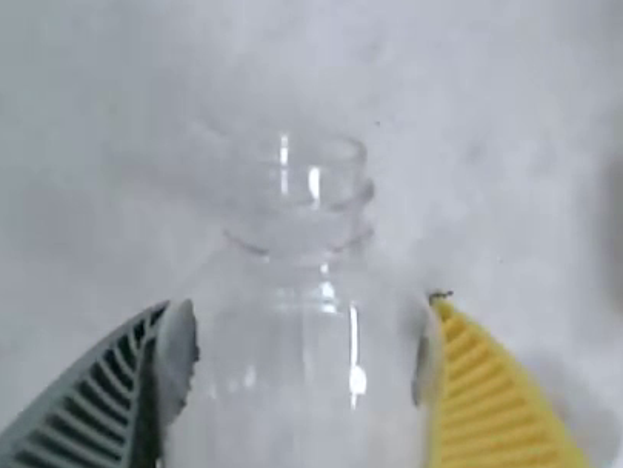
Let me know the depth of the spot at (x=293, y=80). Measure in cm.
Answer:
It's about 16.1 centimeters away.
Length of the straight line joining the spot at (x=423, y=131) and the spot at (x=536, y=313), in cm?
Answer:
I'd say 4.9 centimeters.
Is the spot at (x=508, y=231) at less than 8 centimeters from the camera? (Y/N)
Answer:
N
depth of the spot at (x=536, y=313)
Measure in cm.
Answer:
Estimated at 16.4 centimeters.
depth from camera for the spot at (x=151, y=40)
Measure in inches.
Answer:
Somewhere near 6.3 inches.
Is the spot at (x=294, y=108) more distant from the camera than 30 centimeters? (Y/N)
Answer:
N
